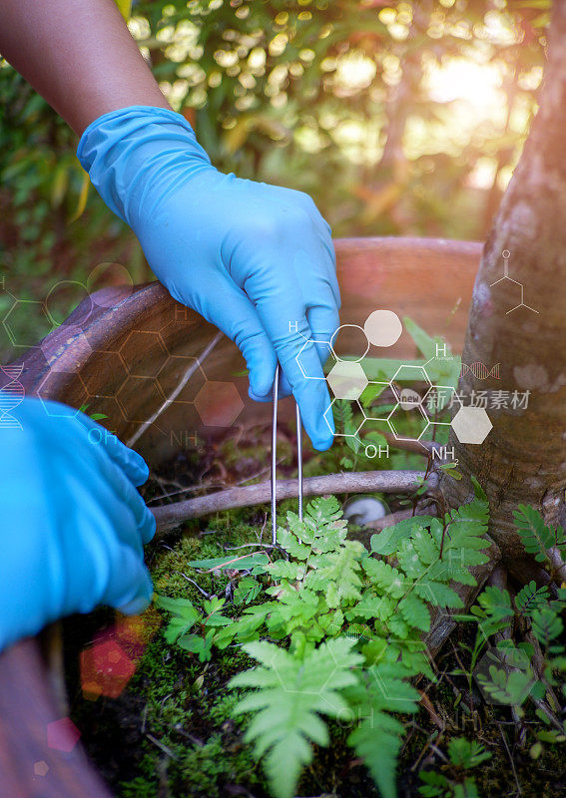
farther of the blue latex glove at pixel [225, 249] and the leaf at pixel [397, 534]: The blue latex glove.
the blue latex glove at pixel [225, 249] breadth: 90 mm.
